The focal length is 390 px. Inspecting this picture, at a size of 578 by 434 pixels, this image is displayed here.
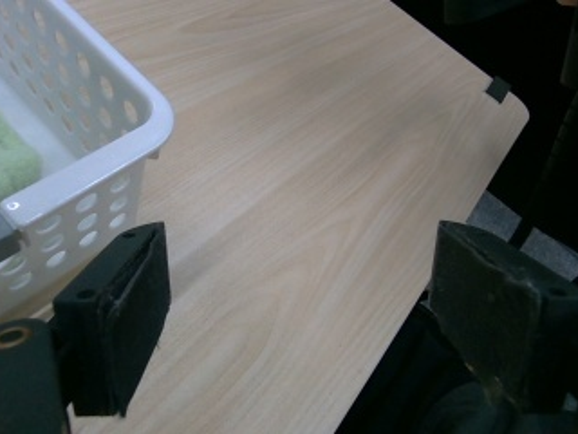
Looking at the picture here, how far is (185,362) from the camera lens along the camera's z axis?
174 mm

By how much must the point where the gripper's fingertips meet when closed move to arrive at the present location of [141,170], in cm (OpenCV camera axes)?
(-6.5, -2.6, 4.4)

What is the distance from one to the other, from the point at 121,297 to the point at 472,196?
30.3 centimetres

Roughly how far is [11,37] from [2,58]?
0.091 ft

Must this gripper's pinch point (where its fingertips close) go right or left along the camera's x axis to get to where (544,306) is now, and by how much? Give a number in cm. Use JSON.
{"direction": "right", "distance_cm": 3.7}

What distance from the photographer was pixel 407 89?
366mm

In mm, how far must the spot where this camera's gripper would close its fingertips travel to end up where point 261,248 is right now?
109

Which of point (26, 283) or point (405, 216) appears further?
point (405, 216)

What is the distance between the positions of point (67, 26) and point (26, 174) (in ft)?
0.197

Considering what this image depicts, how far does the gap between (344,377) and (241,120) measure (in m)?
0.174

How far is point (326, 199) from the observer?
0.845 feet

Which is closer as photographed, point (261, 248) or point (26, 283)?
point (26, 283)

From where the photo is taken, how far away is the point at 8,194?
5.63 inches

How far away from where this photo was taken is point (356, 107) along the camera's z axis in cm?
32.4

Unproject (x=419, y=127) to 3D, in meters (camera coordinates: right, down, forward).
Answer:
(0.111, -0.076, 0.340)

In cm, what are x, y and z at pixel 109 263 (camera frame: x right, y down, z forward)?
(-3.5, 0.9, 7.4)

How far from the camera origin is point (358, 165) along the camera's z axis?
0.287 metres

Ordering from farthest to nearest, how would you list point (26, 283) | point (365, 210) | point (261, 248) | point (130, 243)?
point (365, 210) > point (261, 248) > point (26, 283) > point (130, 243)

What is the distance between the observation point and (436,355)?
33.4 cm

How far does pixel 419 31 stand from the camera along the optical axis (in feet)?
1.448

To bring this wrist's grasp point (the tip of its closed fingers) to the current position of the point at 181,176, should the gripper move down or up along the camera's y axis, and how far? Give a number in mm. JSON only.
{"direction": "up", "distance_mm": 31}

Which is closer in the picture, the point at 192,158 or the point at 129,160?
the point at 129,160

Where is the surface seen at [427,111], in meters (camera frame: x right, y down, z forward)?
(0.124, -0.095, 0.358)

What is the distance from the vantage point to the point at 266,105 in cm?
28.7

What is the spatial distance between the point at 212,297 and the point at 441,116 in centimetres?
27.6

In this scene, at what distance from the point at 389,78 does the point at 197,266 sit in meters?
0.265

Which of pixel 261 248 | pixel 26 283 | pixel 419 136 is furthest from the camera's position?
pixel 419 136
